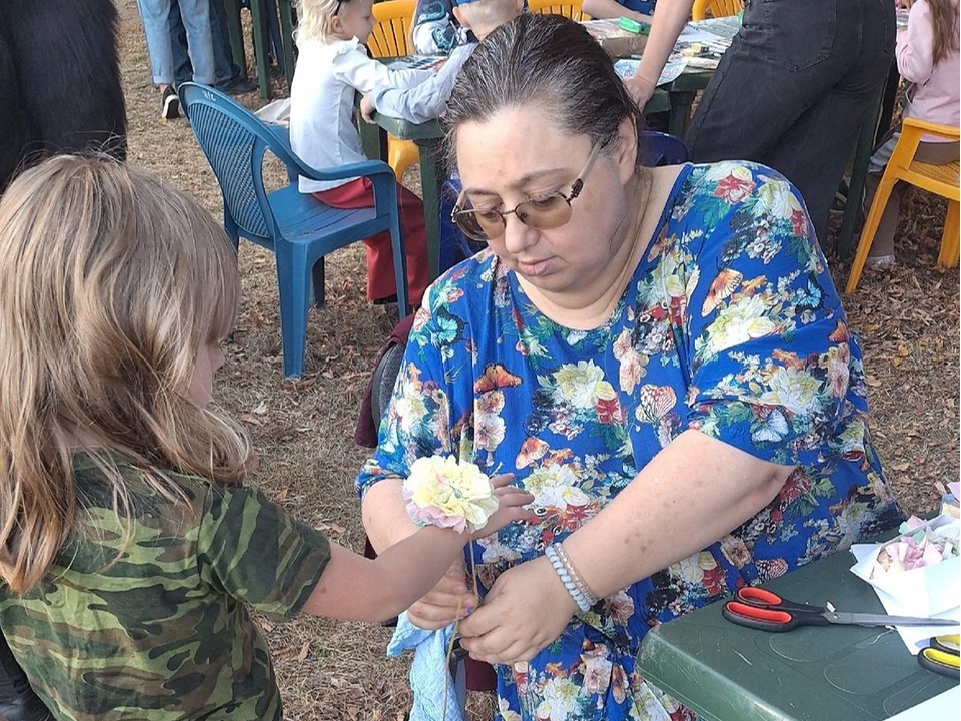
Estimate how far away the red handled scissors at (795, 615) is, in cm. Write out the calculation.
Opposite edges: (736, 590), (957, 626)
Real size across the view ≈ 29.2 cm
Size in pixels = √((957 − 736)² + (626 − 590)²) = 224 px
Focal length ≈ 1020 px
Depth = focal length × real size ÷ size in pixels = 1020 × 29.2 ÷ 224 = 133.0 cm
